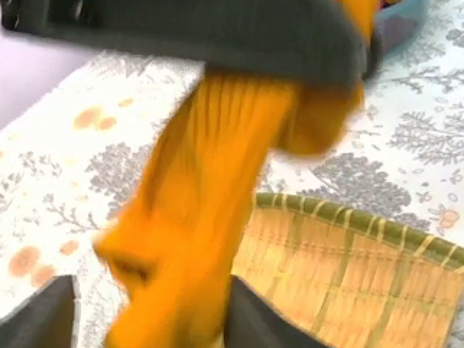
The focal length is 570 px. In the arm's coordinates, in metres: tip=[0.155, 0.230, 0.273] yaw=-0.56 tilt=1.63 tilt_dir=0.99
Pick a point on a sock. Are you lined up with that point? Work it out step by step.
Sock: pixel (203, 211)
Where the gripper would land if it went straight down: (147, 290)
Gap right in the image ≈ 0.022 m
Gap up in the image ≈ 0.009 m
Image right, in the arm's axes = (cos(yaw), sin(yaw)) = (cos(-0.56), sin(-0.56)) = (0.847, -0.531)
Image up, in the arm's axes = (-sin(yaw), cos(yaw)) = (0.531, 0.847)
Move = gap right * image right + gap up * image up = 0.022 * (0.847, -0.531) + 0.009 * (0.531, 0.847) = (0.023, -0.004) m
Target = tip + move = (0.155, 0.230) + (0.023, -0.004) = (0.178, 0.226) m
Distance to move = sqrt(0.023^2 + (-0.004)^2) = 0.023 m
Lined up (within 0.02 m)? 0.023 >= 0.02, so no
